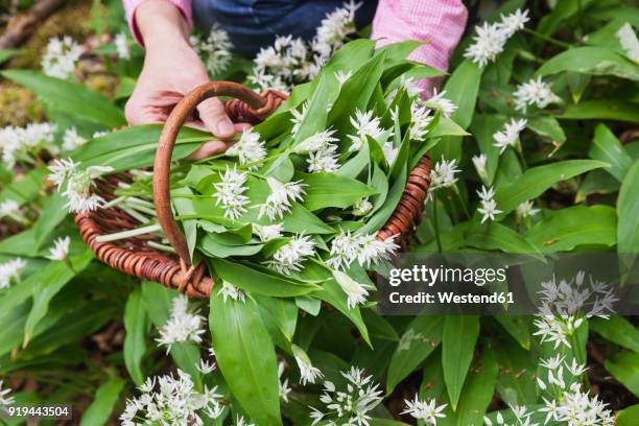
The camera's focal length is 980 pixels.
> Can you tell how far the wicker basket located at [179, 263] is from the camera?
0.951 metres
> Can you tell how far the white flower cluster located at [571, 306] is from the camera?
0.857 metres
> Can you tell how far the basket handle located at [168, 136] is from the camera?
0.866 metres
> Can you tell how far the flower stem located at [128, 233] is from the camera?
0.981 metres
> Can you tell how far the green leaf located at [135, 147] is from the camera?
1.001 metres
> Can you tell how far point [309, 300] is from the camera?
0.873 metres
